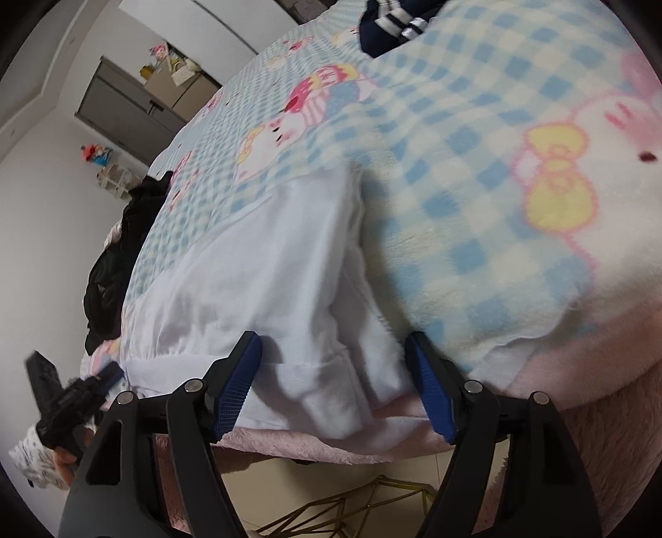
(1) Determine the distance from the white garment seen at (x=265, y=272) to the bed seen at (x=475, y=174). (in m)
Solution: 0.107 m
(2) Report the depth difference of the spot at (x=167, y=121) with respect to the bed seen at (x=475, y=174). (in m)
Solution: 1.942 m
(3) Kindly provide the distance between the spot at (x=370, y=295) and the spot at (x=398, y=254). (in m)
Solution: 0.022 m
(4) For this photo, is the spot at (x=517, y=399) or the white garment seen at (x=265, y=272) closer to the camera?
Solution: The spot at (x=517, y=399)
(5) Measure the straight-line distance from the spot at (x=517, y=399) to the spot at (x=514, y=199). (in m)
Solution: 0.072 m
